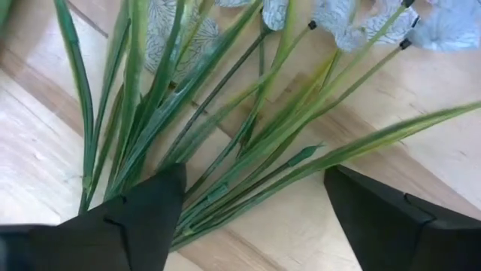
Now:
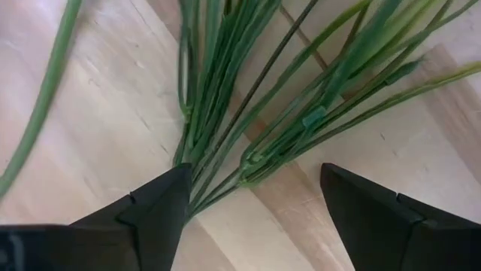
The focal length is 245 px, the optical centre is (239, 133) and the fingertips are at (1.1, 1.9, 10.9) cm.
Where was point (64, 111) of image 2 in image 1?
out of view
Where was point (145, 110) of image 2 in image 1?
[52, 198]
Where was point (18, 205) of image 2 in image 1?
out of view
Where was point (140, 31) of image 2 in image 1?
[34, 125]
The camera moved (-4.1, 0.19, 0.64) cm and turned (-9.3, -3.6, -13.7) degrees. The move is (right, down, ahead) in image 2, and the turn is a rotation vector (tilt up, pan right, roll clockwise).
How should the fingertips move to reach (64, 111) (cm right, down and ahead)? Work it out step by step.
Match in image 1: out of view, so can't triangulate
Depth by eye ≈ 12.6 cm
Right of the camera = (x - centre x) × depth / focal length = (64 - 239) × 12.6 / 245 = -9.0 cm
Down from the camera = (y - centre y) × depth / focal length = (111 - 133) × 12.6 / 245 = -1.1 cm
From the fingertips = (right, down, depth) - fingertips = (-9.0, -1.1, 12.6) - (1.1, 1.9, 10.9) = (-10.1, -3.0, 1.7) cm
Is that point where the fingertips would close? no
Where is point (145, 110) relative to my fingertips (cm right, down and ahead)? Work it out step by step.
Match in image 1: (52, 198)
Lens distortion: small
Without the rotation = (52, 198) rotated by (9.3, 3.6, 13.7) degrees = (73, 114)
Shift in x = 73 - 145 = -72 px
Pixels from centre = 73 - 239 = -166 px
Depth = (focal length × move right - pixels from centre × move ahead) / shift = (245 × (-4.1) - (-166) × 0.64) / (-72) = (-1004.5 - (-106.24)) / (-72) = -898.26 / (-72) = 12.5 cm
Right of the camera = (x - centre x) × depth / focal length = (145 - 239) × 12.5 / 245 = -4.8 cm
Down from the camera = (y - centre y) × depth / focal length = (110 - 133) × 12.5 / 245 = -1.2 cm
From the fingertips = (right, down, depth) - fingertips = (-4.8, -1.2, 12.5) - (1.1, 1.9, 10.9) = (-5.9, -3.1, 1.6) cm
Is that point where the fingertips would close? no
